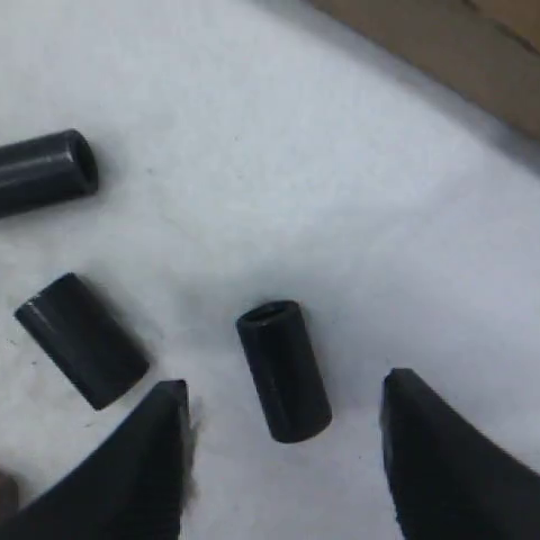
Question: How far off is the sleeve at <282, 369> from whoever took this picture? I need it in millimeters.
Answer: 141 millimeters

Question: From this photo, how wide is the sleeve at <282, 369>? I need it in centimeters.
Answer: 1.8 centimeters

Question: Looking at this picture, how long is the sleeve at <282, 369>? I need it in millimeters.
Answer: 37 millimeters

